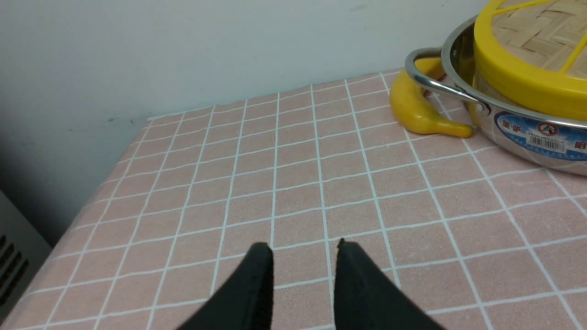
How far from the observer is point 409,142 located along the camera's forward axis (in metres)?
0.412

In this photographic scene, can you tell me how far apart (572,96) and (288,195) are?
0.236 m

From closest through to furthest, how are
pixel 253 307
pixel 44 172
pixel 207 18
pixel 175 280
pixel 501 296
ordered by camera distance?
pixel 253 307 < pixel 501 296 < pixel 175 280 < pixel 207 18 < pixel 44 172

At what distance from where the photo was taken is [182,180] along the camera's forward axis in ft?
1.478

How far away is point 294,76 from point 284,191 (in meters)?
0.220

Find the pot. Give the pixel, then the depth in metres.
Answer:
(527,137), 0.314 metres

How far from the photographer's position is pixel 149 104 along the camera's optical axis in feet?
1.943

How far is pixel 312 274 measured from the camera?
0.310m

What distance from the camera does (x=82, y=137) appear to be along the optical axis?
2.067ft

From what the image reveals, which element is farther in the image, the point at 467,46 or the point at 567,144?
the point at 467,46

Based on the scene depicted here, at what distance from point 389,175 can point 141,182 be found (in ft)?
0.898

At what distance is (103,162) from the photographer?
0.659 meters

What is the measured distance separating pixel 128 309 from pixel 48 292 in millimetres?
86

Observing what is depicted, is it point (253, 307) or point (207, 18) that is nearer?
point (253, 307)

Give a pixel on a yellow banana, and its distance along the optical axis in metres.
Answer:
(417, 112), 0.409 metres

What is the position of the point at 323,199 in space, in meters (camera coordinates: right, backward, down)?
(0.025, -0.374, 0.026)

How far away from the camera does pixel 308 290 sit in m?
0.299

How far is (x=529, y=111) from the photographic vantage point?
0.294 meters

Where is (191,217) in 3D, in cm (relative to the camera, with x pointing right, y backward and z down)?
(-10.1, -39.8, 4.6)
